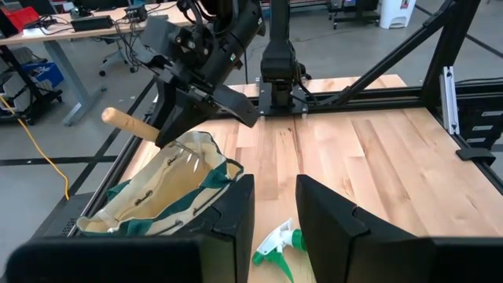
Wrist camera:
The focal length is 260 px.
> How far left/right must the TCP travel to sit in line with the rake handle near (x=129, y=124) (cm)?
Left by 14.0 cm.
> Along the gripper's forward direction, how far do the fingertips have left to the rake handle near (x=129, y=124) (cm)?
15.7 cm.
